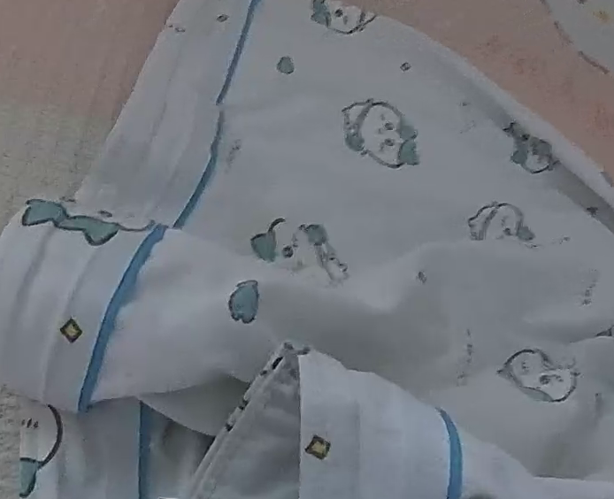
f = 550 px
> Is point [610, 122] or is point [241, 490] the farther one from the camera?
The farther one is point [610, 122].
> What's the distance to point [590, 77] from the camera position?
Depth: 35.1 centimeters.
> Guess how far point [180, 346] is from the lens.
13.4 centimeters, roughly.
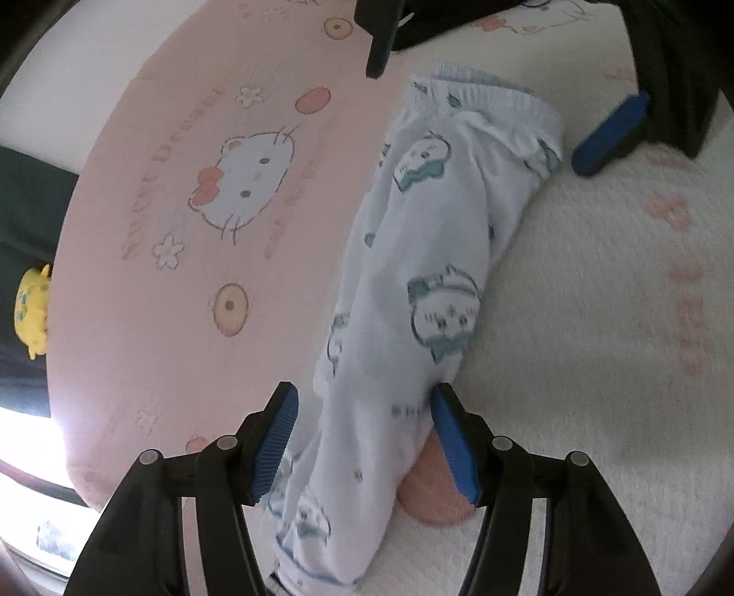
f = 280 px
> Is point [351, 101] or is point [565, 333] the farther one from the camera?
The farther one is point [351, 101].
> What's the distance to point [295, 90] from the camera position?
Depth: 36.1 centimeters.
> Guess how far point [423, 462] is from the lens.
13.4 centimeters, roughly.
